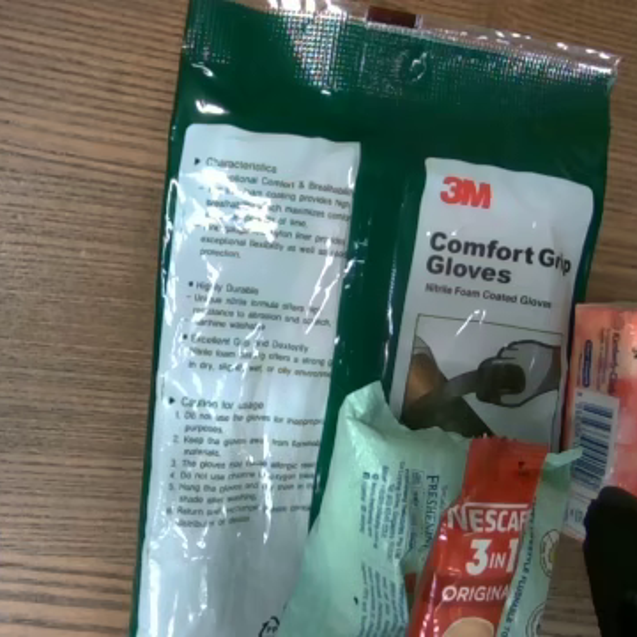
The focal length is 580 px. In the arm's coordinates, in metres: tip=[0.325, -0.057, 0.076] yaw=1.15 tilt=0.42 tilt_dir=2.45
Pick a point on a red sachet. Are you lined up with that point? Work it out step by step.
Red sachet: pixel (471, 563)
Where the gripper would land: (259, 423)
Offset right in the picture ≈ 0.045 m
Offset up in the picture ≈ -0.023 m
Picture right, in the arm's axes = (cos(yaw), sin(yaw)) = (cos(1.15), sin(1.15)) = (0.408, 0.913)
Picture up, in the arm's axes = (-sin(yaw), cos(yaw)) = (-0.913, 0.408)
Move = offset right · picture right + offset up · picture up = 0.045 · (0.408, 0.913) + (-0.023) · (-0.913, 0.408) = (0.039, 0.032) m
Goal = tip + move = (0.325, -0.057) + (0.039, 0.032) = (0.364, -0.025) m
Length of the move = √(0.039² + 0.032²) = 0.050 m
Lined up (within 0.02 m)? 0.050 ≥ 0.02, so no
